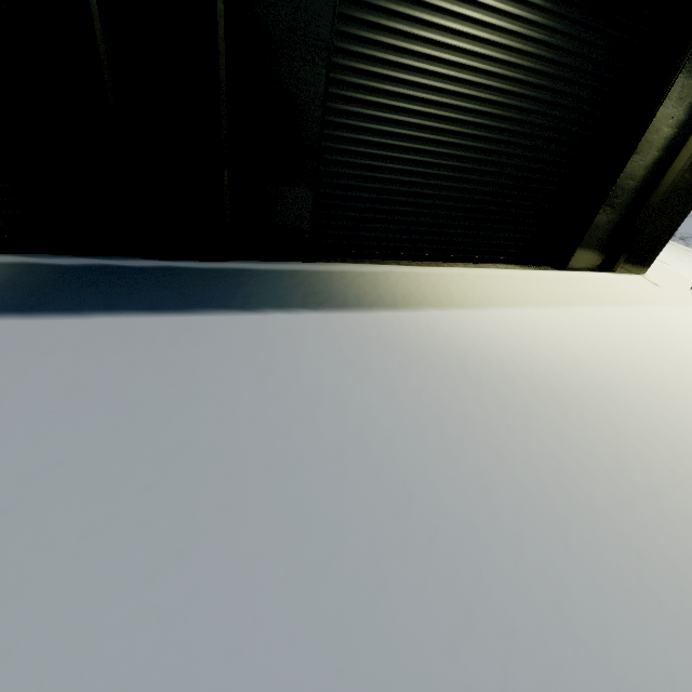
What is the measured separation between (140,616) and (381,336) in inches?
107

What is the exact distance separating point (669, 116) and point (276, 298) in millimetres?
6453

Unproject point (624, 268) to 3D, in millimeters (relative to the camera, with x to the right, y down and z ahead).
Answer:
(5391, -1497, 6699)

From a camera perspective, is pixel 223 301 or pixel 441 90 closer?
pixel 223 301

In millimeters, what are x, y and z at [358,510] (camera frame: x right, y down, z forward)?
(73, 964, 2023)

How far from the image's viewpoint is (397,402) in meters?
2.81

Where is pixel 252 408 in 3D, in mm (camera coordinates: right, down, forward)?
(-677, 450, 2506)

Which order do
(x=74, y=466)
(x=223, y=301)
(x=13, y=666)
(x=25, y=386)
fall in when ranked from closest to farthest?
(x=13, y=666), (x=74, y=466), (x=25, y=386), (x=223, y=301)

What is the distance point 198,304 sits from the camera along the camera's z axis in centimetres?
343

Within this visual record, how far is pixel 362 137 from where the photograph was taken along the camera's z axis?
4395 millimetres

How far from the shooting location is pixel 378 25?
3760 mm

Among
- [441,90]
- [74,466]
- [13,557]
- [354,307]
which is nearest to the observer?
[13,557]

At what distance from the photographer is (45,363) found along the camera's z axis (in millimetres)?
2502

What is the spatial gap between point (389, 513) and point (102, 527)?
1515 mm

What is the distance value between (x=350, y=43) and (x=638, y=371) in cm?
481

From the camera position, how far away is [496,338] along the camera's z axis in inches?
153

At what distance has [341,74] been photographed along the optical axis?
3.92m

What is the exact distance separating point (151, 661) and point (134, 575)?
0.35 m

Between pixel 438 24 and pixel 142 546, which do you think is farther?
pixel 438 24

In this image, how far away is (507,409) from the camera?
2.96m

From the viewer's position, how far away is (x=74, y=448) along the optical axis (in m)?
2.04

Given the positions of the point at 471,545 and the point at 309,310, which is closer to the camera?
the point at 471,545

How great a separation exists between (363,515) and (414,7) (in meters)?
5.02
